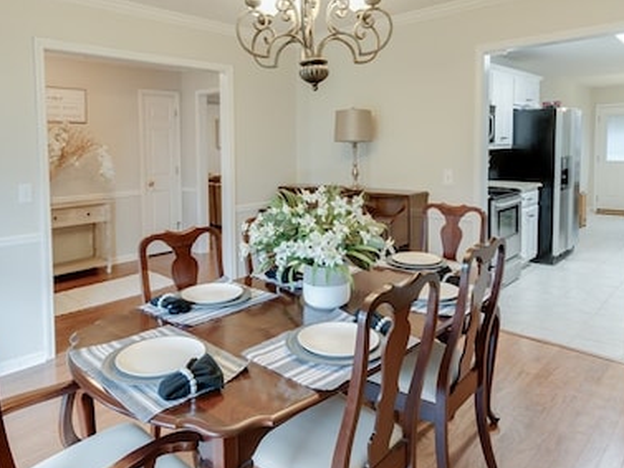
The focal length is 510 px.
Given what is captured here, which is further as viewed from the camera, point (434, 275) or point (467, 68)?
point (467, 68)

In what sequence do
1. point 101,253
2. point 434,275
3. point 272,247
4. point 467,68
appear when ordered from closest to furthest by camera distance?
1. point 434,275
2. point 272,247
3. point 467,68
4. point 101,253

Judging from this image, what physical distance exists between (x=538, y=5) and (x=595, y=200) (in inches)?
301

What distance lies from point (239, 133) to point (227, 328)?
2745 millimetres

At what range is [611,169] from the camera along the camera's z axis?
950 cm

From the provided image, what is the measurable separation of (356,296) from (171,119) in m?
4.90

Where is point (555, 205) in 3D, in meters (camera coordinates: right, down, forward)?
(2.73, -0.33, 5.75)

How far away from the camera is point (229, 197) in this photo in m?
4.30

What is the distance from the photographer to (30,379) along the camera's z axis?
3.07 m

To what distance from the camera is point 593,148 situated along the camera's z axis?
9552mm

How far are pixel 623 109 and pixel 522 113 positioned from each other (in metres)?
4.69

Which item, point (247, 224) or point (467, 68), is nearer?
point (247, 224)

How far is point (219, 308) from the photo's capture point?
80.0 inches

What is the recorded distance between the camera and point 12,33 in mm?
2941

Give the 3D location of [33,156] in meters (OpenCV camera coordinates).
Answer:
(-1.75, -0.49, 3.13)

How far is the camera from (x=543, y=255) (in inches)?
231

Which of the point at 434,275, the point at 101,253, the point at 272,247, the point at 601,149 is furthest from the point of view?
the point at 601,149

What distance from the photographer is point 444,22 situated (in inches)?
147

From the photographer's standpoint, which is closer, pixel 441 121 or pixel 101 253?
pixel 441 121

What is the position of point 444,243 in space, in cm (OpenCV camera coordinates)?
(80, 5, 309)

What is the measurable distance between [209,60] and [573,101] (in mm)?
7196

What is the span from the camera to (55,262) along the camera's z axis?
530 cm

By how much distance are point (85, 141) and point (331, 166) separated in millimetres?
2798
